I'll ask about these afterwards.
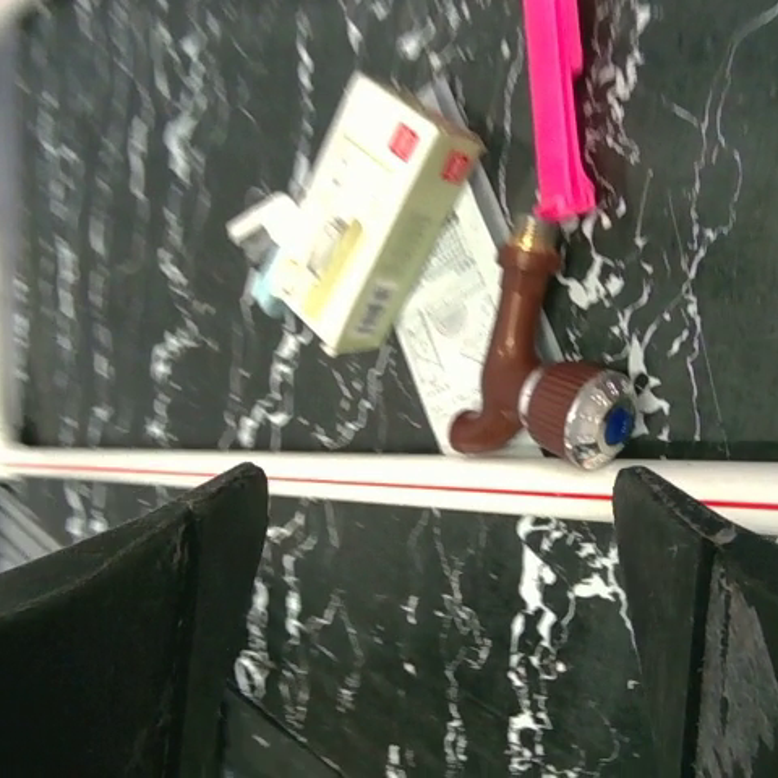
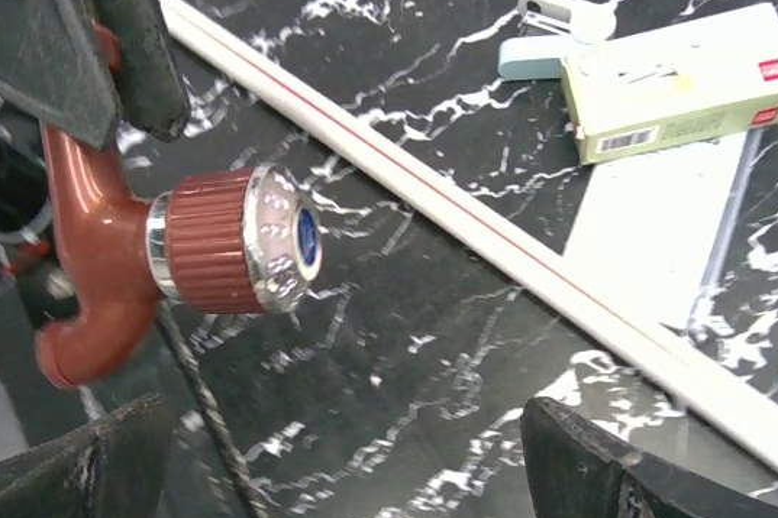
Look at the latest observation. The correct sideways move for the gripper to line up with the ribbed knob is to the left.
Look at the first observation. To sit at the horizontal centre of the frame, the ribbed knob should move left.
